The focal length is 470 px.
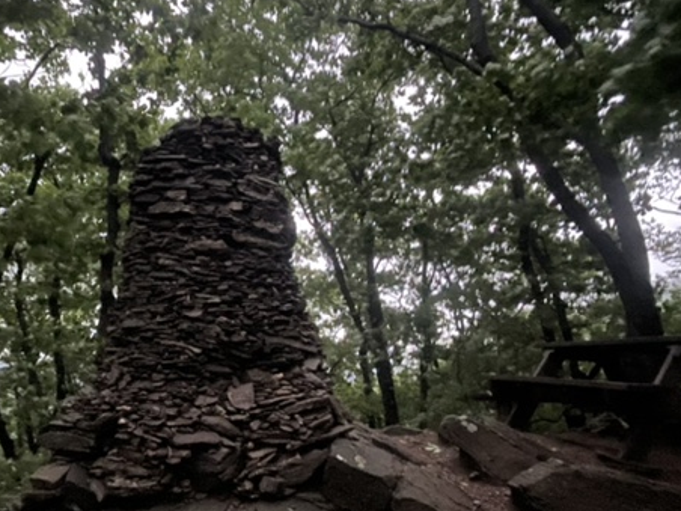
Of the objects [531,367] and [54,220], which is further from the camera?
[531,367]

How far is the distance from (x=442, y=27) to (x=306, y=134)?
4928 millimetres

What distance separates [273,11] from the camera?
9.77m

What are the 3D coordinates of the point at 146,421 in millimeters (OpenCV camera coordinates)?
(-1871, 1585, 4011)

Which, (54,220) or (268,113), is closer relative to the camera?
(54,220)

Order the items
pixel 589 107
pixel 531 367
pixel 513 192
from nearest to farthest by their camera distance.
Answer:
1. pixel 589 107
2. pixel 531 367
3. pixel 513 192

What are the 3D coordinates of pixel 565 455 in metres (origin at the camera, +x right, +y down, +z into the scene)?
(2.04, 1.94, 4.64)

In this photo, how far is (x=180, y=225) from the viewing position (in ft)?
19.8

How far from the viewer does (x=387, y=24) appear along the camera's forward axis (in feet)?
28.4

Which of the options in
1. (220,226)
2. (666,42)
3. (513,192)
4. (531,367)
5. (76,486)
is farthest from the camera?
(513,192)

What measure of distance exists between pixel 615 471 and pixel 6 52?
34.0ft

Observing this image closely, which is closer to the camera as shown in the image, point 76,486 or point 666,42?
point 666,42

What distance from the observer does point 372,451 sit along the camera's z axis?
13.1 ft

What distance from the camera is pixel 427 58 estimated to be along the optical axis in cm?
980

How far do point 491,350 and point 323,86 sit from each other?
782 centimetres

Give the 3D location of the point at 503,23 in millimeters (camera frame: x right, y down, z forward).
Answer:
(2424, -3614, 8543)

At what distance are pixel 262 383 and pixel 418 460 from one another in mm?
1730

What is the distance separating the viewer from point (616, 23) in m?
5.47

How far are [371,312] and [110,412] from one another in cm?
966

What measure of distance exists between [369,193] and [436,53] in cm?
355

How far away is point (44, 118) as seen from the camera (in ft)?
11.8

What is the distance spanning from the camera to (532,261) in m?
11.4

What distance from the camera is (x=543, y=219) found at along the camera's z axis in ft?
37.5
